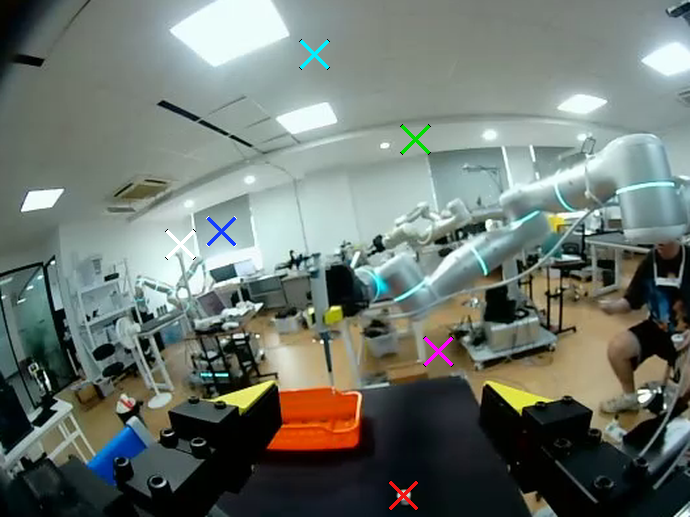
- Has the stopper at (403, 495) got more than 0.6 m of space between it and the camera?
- no
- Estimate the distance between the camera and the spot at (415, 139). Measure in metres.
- 4.16 m
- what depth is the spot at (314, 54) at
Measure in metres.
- 1.71 m
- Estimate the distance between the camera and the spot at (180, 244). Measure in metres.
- 5.52 m
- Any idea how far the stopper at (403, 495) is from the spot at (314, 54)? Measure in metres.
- 2.42 m
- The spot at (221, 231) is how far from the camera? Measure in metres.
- 5.60 m
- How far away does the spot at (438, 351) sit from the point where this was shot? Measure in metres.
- 2.38 m
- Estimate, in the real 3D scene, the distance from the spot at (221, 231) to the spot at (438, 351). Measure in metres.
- 5.02 m
